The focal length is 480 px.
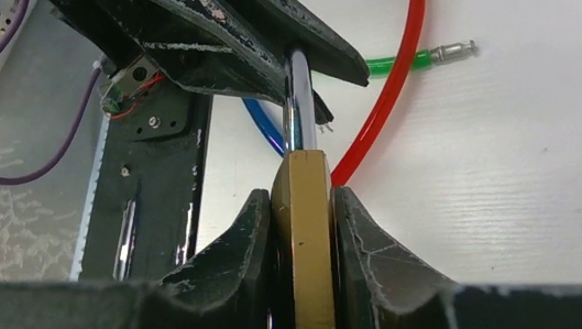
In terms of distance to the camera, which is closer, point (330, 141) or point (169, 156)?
point (330, 141)

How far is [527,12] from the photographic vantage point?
1.097 feet

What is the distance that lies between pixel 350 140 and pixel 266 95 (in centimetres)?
20.5

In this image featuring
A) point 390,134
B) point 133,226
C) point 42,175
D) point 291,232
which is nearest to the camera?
point 291,232

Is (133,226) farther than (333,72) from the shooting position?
Yes

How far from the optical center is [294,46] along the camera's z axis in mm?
145

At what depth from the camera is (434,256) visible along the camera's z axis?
309 millimetres

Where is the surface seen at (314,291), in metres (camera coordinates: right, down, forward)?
(0.005, 0.026, 0.100)

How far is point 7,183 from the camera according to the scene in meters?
0.528

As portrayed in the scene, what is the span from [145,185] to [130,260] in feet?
0.219

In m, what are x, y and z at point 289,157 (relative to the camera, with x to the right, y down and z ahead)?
(0.000, -0.002, 0.112)

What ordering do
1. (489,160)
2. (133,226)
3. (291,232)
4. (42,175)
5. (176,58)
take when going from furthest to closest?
(42,175) → (133,226) → (489,160) → (176,58) → (291,232)

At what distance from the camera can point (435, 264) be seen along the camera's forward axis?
0.307m

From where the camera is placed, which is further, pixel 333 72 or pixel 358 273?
pixel 333 72

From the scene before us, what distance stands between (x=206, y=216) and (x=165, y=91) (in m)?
0.137

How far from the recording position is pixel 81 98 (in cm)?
53.0

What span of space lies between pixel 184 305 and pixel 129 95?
1.528 ft

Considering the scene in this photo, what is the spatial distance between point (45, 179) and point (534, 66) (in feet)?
1.543

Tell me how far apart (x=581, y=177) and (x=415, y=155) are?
105 millimetres

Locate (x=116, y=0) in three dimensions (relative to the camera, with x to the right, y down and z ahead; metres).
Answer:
(-0.061, -0.057, 0.166)

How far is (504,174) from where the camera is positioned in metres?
0.306

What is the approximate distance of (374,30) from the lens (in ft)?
1.271

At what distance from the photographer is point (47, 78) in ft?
1.876
